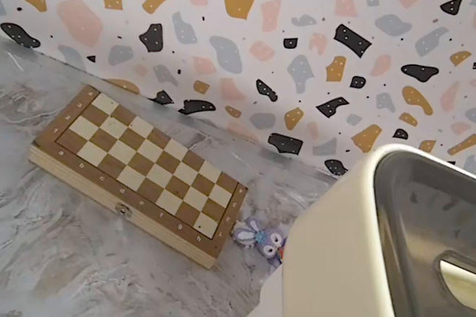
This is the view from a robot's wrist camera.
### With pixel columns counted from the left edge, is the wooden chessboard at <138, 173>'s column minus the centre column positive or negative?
negative

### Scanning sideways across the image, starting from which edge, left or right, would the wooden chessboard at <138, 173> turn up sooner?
left

